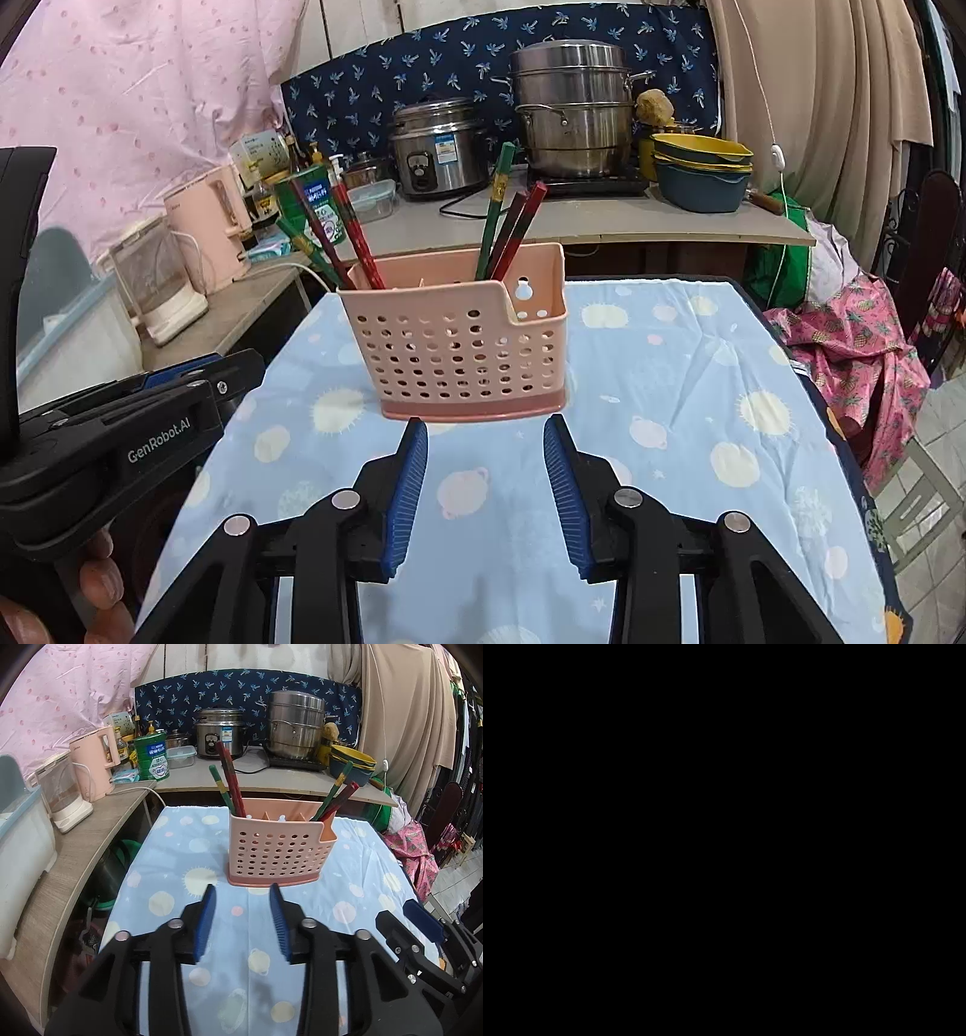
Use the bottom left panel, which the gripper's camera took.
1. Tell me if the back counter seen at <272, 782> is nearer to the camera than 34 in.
yes
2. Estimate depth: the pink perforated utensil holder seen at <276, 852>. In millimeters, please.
Roughly 282 mm.
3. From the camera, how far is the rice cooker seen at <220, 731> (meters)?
Looks like 0.742 m.
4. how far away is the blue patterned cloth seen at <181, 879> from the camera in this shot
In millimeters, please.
It's roughly 329 mm from the lens.
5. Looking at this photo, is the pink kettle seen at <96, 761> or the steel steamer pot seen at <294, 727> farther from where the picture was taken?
Looks like the steel steamer pot.
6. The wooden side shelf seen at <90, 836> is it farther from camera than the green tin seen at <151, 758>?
no
